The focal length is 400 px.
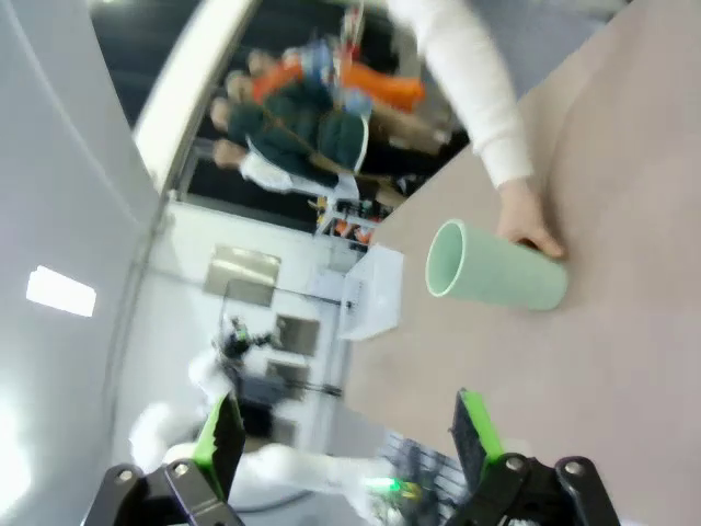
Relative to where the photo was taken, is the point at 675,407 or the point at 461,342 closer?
the point at 675,407

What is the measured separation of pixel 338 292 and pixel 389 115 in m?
2.30

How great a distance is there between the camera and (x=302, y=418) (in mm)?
4145

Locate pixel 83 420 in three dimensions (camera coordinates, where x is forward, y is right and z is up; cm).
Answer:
(308.6, -259.9, -138.8)

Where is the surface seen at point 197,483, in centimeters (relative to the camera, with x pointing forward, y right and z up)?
(8.2, -3.7, -4.9)

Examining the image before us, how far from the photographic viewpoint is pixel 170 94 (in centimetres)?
380.1

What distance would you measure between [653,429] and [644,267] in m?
0.16

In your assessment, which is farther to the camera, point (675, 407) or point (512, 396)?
point (512, 396)

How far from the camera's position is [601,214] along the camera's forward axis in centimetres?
39.9

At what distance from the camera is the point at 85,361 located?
3.04m

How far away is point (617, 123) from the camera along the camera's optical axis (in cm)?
38.0

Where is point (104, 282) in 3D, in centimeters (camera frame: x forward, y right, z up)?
(318.6, -226.8, -4.4)

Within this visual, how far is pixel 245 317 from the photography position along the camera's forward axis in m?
4.23

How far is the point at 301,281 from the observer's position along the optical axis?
444.8cm

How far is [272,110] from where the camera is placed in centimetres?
205.3

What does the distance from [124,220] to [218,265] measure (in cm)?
122.7

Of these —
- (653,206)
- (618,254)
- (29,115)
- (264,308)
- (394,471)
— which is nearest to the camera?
(653,206)

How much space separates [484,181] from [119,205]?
3333 millimetres

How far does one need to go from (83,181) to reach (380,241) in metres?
2.36

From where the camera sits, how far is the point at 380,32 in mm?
5036

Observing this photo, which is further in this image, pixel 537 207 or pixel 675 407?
pixel 537 207

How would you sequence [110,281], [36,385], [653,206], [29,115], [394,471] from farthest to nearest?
1. [110,281]
2. [36,385]
3. [29,115]
4. [394,471]
5. [653,206]

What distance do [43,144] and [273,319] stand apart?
3.01 meters
